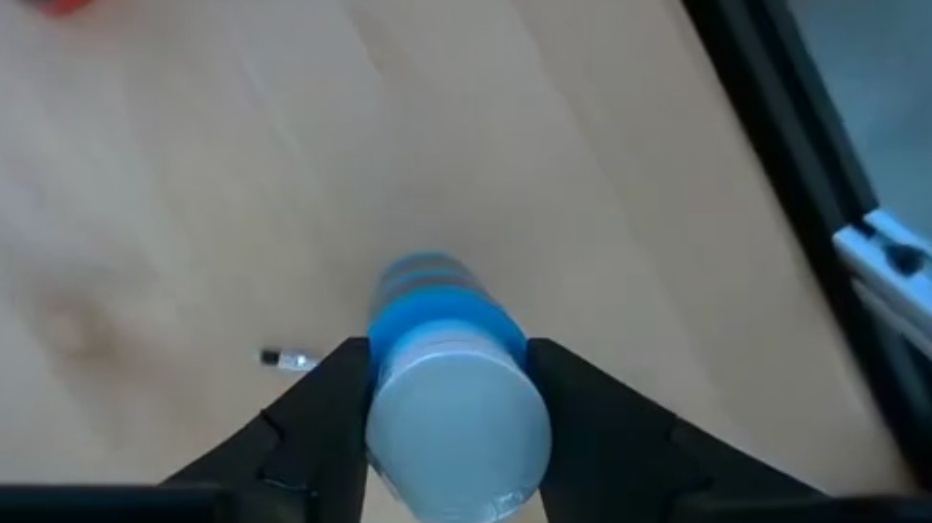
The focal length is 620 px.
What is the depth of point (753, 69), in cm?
19.8
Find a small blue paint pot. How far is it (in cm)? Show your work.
Location: (455, 426)
Endpoints: (377, 390), (535, 390)
Size in the image = 535 - 377 = 158 px
Physical size ≈ 2.3 cm
Distance = focal length × physical size / size in the image = 620 × 2.3 / 158 = 9.0 cm
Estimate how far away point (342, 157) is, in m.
0.20
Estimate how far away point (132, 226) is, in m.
0.20
